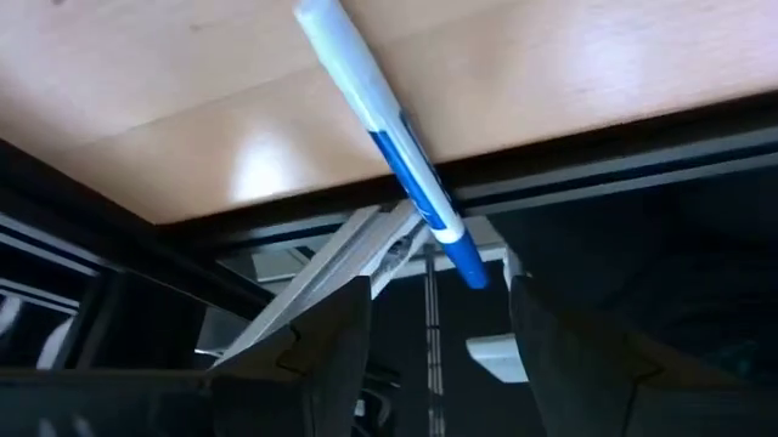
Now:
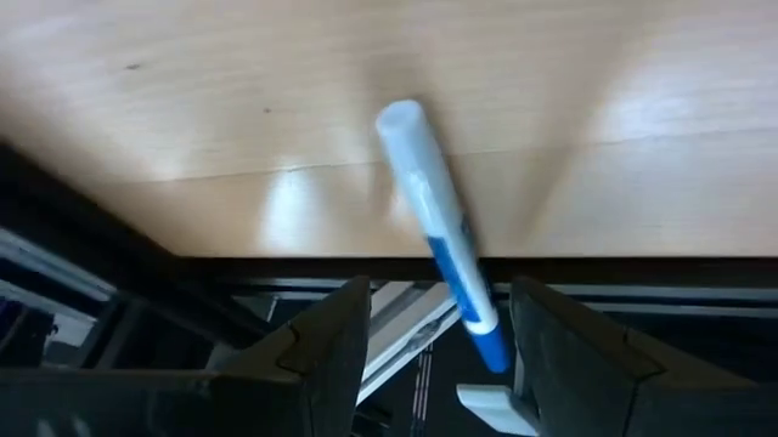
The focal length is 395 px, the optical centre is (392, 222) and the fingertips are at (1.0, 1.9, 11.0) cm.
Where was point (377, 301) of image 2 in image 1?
[345, 233]
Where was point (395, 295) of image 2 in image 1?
[361, 223]
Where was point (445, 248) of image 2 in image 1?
[389, 143]
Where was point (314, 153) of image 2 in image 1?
[255, 68]
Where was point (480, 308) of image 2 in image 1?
[443, 214]
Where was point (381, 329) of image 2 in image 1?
[350, 257]
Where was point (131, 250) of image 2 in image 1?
[109, 220]
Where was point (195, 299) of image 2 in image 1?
[183, 264]
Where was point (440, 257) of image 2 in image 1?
[390, 158]
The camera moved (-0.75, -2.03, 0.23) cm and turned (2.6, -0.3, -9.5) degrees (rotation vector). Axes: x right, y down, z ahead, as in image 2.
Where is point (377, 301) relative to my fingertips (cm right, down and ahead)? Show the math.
Same point in image 1: (345, 233)
Lens distortion: small
Without the rotation = (345, 233) rotated by (-2.6, 0.3, 9.5) degrees = (344, 243)
Disparity in y = 243 - 301 = -58 px
Pixels from centre = 243 - 222 = 21 px
Depth = (focal length × move down - pixels from centre × move ahead) / disparity = (395 × (-2.03) - 21 × 0.23) / (-58) = (-801.85 - 4.83) / (-58) = -806.68 / (-58) = 13.9 cm
Right of the camera = (x - centre x) × depth / focal length = (377 - 392) × 13.9 / 395 = -0.5 cm
Down from the camera = (y - centre y) × depth / focal length = (301 - 222) × 13.9 / 395 = 2.8 cm
From the fingertips = (right, down, depth) - fingertips = (-0.5, 2.8, 13.9) - (1.0, 1.9, 11.0) = (-1.5, 0.9, 2.9) cm
Between the fingers? no
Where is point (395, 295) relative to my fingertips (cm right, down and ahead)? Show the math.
Same point in image 1: (361, 223)
Lens distortion: small
Without the rotation = (361, 223) rotated by (-2.6, 0.3, 9.5) degrees = (362, 236)
Disparity in y = 236 - 295 = -59 px
Pixels from centre = 236 - 222 = 14 px
Depth = (focal length × move down - pixels from centre × move ahead) / disparity = (395 × (-2.03) - 14 × 0.23) / (-59) = (-801.85 - 3.22) / (-59) = -805.07 / (-59) = 13.6 cm
Right of the camera = (x - centre x) × depth / focal length = (395 - 392) × 13.6 / 395 = 0.1 cm
Down from the camera = (y - centre y) × depth / focal length = (295 - 222) × 13.6 / 395 = 2.5 cm
From the fingertips = (right, down, depth) - fingertips = (0.1, 2.5, 13.6) - (1.0, 1.9, 11.0) = (-0.9, 0.6, 2.6) cm
Between the fingers? no
